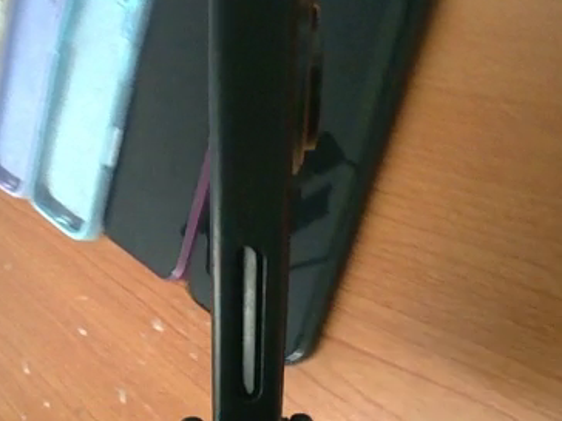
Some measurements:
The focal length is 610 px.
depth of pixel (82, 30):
330mm
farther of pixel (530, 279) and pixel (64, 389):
pixel (64, 389)
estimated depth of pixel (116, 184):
292mm
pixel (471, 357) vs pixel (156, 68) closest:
pixel (471, 357)
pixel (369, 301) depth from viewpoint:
200mm
